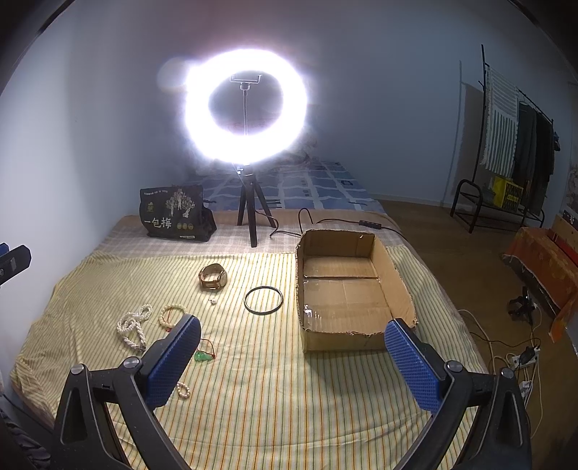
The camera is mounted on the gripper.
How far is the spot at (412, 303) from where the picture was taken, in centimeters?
29.6 centimeters
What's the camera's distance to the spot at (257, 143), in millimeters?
469 millimeters
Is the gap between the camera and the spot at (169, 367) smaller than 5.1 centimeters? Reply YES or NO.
NO
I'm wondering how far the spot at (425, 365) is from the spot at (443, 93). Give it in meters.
2.284 meters
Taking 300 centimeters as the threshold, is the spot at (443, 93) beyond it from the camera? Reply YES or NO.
NO
